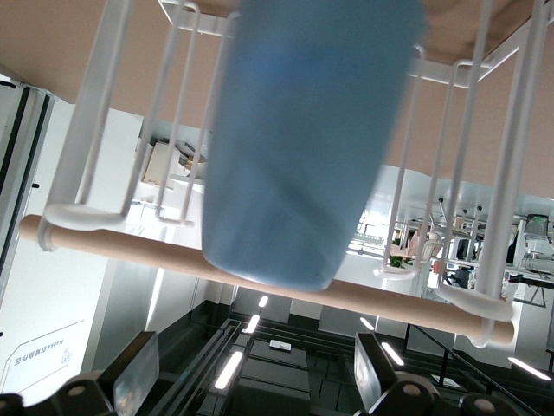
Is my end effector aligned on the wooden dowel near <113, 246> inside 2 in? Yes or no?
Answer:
no
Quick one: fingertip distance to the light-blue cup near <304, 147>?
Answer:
approx 101 mm
